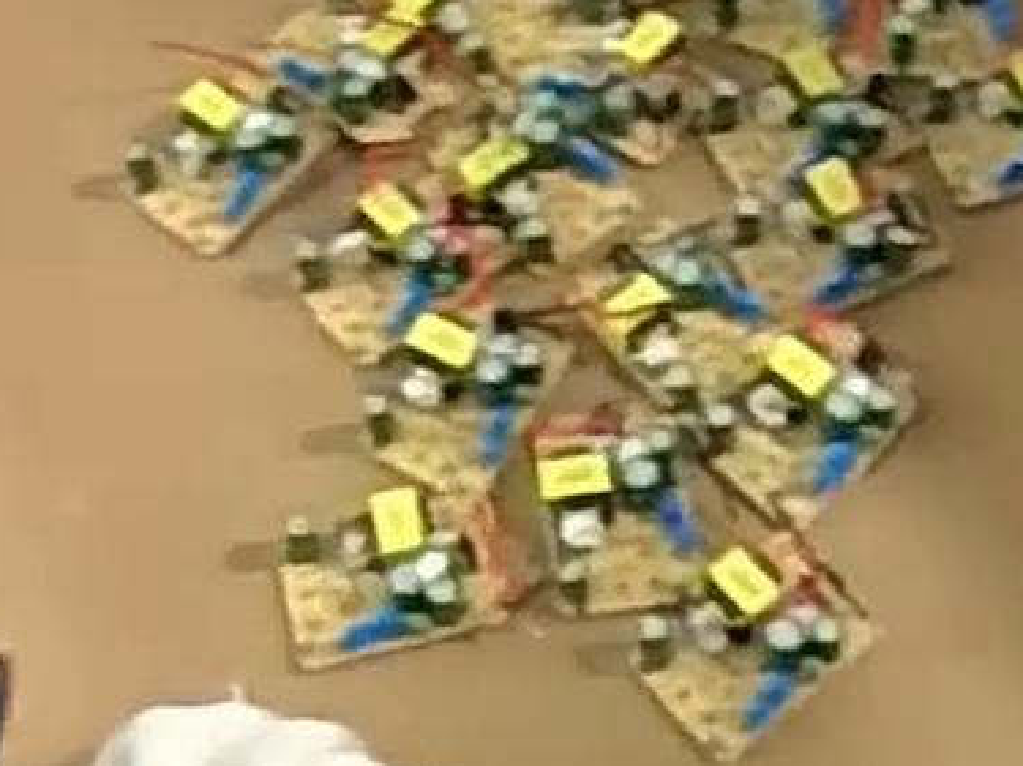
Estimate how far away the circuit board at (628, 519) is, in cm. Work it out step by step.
Edges: (612, 423), (612, 620)
Real size ≈ 4.8 cm
Size in the image = 620 − 423 = 197 px
Focal length ≈ 2170 px
Distance from the camera = focal length × real size ÷ size in the image = 2170 × 4.8 ÷ 197 = 52.9 cm
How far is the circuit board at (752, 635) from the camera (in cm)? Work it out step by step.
Edges: (663, 717), (829, 567)
Real size ≈ 5.2 cm
Size in the image = √((829 − 663)² + (717 − 567)²) = 224 px
Distance from the camera = focal length × real size ÷ size in the image = 2170 × 5.2 ÷ 224 = 50.4 cm
